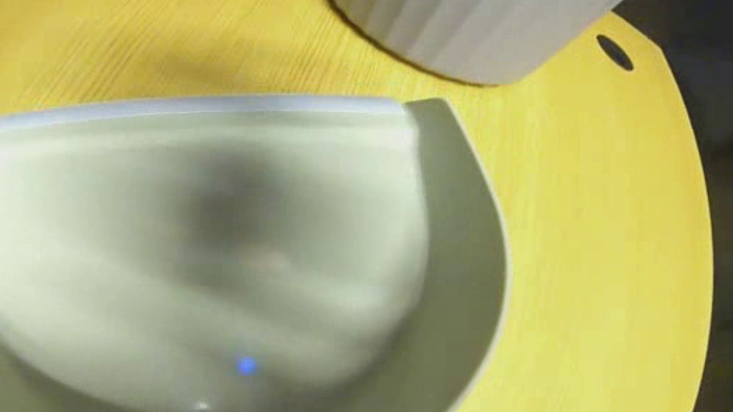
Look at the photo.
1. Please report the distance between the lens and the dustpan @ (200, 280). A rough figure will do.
0.15 meters.
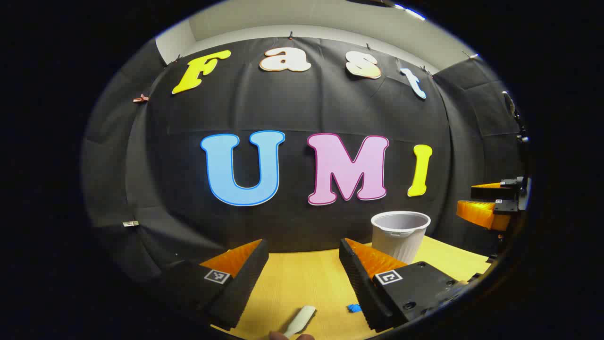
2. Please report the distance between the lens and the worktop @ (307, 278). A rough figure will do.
0.43 meters.
